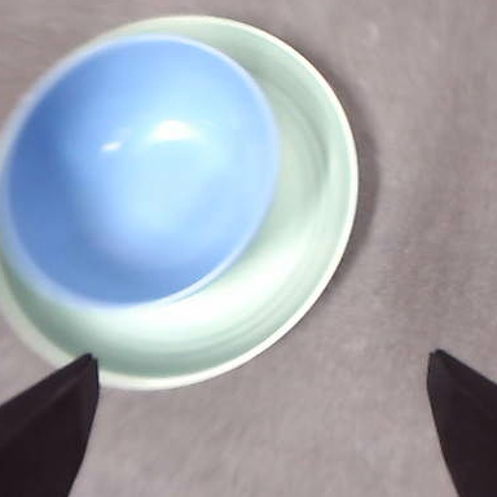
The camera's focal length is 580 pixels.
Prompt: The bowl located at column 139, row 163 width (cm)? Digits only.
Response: 13.7

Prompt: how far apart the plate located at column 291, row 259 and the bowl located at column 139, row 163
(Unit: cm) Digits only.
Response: 10.6

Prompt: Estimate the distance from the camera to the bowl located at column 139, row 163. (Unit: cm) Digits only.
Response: 33.4

